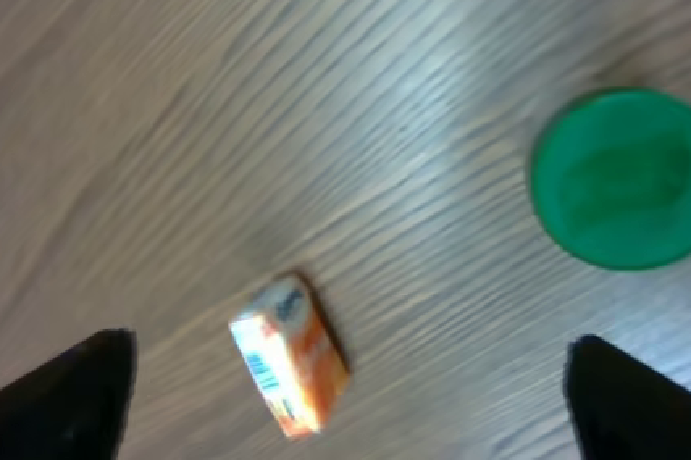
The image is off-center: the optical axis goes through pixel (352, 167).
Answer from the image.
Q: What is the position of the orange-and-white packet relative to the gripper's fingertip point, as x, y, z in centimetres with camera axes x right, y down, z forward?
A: (-3.7, 5.7, 18.6)
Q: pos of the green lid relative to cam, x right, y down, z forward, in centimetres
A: (9.8, 0.3, 18.2)
